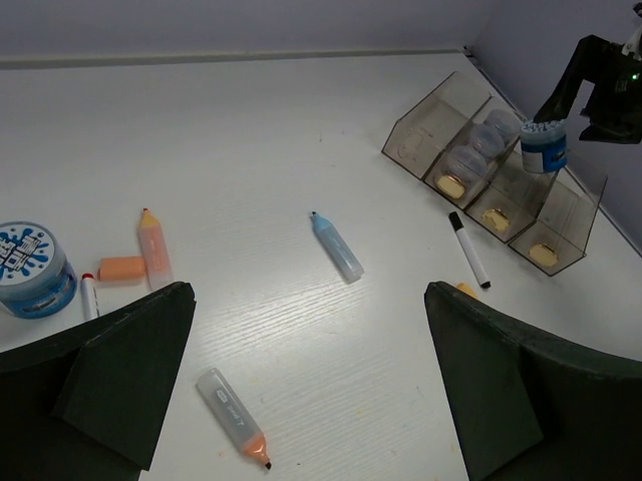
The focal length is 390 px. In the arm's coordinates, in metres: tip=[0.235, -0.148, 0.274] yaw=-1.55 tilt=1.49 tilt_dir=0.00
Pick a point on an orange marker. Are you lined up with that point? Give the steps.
Orange marker: pixel (242, 428)
Spot straight below the gripper: (245, 416)
Offset right in the picture: about -0.001 m
Offset up in the picture: about -0.010 m
Picture right, in the arm's axes = (cos(yaw), sin(yaw)) = (cos(-1.55), sin(-1.55)) = (0.021, -1.000)
Picture up, in the arm's axes = (-sin(yaw), cos(yaw)) = (1.000, 0.021)
Move = offset right * picture right + offset up * picture up = -0.001 * (0.021, -1.000) + (-0.010) * (1.000, 0.021) = (-0.010, 0.001) m
New position = tip + move = (0.235, -0.148) + (-0.010, 0.001) = (0.225, -0.147) m
Distance to move = sqrt((-0.010)^2 + 0.001^2) = 0.010 m
Lined up (within 0.02 m)? 0.010 < 0.02, so yes
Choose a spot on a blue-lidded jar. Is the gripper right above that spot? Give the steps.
Blue-lidded jar: pixel (38, 283)
Spot straight below the gripper: (245, 416)
Offset right in the picture: about -0.181 m
Offset up in the picture: about 0.082 m
Picture right, in the arm's axes = (cos(yaw), sin(yaw)) = (cos(-1.55), sin(-1.55)) = (0.021, -1.000)
Picture up, in the arm's axes = (-sin(yaw), cos(yaw)) = (1.000, 0.021)
Move = offset right * picture right + offset up * picture up = -0.181 * (0.021, -1.000) + 0.082 * (1.000, 0.021) = (0.078, 0.183) m
New position = tip + move = (0.235, -0.148) + (0.078, 0.183) = (0.313, 0.035) m
Distance to move = sqrt(0.078^2 + 0.183^2) = 0.199 m
Lined up (within 0.02 m)? 0.199 >= 0.02, so no
